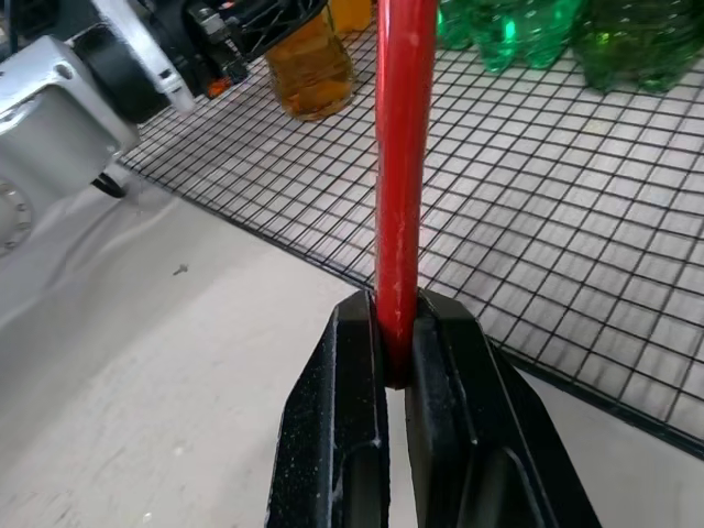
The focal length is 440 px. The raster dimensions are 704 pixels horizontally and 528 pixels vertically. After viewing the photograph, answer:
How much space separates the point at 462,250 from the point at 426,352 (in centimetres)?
12.3

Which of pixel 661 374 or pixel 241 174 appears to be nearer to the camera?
pixel 661 374

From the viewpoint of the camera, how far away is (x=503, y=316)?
163 mm

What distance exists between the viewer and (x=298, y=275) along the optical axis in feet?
0.68

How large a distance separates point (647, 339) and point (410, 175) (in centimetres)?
12.3

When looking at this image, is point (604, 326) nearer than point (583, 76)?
Yes

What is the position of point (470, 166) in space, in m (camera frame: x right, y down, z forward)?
(0.063, -0.049, 0.221)

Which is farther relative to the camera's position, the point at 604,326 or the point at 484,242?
the point at 484,242

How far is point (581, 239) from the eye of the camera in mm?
175

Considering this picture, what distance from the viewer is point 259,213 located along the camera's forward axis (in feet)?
0.80

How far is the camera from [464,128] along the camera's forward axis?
0.24m

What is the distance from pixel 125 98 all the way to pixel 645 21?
24.1 centimetres

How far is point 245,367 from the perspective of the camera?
18.2 cm

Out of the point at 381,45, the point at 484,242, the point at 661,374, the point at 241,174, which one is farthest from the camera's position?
the point at 241,174

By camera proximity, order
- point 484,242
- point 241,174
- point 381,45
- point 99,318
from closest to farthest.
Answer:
point 381,45
point 484,242
point 99,318
point 241,174

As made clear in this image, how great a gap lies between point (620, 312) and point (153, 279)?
0.22 m

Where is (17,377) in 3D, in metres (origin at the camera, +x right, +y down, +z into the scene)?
(-0.168, 0.059, 0.217)

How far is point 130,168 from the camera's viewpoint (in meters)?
0.32

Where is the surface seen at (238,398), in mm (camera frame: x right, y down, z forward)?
(-44, 55, 174)

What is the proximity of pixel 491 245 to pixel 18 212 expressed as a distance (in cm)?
22.1

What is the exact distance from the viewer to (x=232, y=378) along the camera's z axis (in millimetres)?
180

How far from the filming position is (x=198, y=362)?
0.624ft

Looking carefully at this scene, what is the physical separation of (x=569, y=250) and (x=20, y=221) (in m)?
0.25
